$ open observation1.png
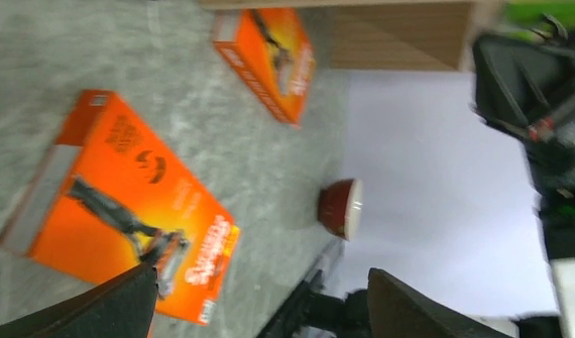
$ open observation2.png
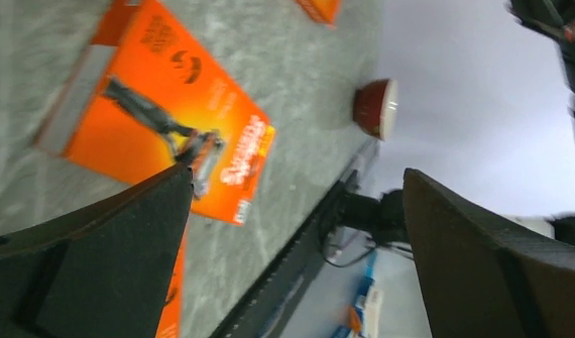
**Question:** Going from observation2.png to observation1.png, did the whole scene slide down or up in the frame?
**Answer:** down

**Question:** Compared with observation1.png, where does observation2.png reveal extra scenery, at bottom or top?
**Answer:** bottom

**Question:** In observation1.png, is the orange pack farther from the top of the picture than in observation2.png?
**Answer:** yes

